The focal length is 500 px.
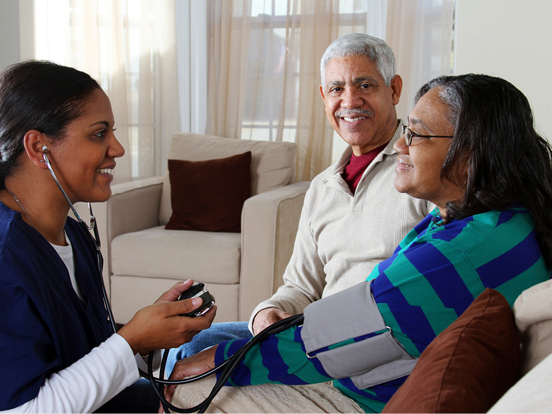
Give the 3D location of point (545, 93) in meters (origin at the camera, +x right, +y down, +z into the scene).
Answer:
(1.34, -0.56, 2.50)

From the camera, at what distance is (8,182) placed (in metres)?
0.96

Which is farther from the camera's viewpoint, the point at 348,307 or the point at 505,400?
the point at 348,307

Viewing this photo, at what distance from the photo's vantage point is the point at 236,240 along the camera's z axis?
2479mm

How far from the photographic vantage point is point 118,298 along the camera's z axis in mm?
2549

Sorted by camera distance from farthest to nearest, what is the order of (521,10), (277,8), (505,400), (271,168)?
1. (277,8)
2. (271,168)
3. (521,10)
4. (505,400)

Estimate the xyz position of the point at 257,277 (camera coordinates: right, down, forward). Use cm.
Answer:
(-9, 34, 238)

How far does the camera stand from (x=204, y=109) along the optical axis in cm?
389

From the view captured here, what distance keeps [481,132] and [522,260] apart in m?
0.23

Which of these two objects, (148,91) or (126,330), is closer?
(126,330)

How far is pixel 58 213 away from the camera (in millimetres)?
1021

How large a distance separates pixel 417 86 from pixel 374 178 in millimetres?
2252

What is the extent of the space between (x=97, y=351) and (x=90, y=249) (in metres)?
0.40

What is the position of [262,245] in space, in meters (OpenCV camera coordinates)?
(-0.07, 0.18, 2.36)

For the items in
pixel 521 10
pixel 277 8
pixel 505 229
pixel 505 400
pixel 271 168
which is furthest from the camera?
pixel 277 8

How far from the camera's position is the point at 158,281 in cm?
249

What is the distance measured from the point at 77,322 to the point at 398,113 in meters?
2.80

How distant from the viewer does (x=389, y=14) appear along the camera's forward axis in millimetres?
3299

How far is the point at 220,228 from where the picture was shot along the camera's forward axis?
107 inches

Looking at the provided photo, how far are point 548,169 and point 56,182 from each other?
901 millimetres

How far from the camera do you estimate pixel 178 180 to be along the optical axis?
2869mm

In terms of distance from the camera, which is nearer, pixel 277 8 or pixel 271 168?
pixel 271 168

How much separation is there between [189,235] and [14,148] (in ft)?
5.39
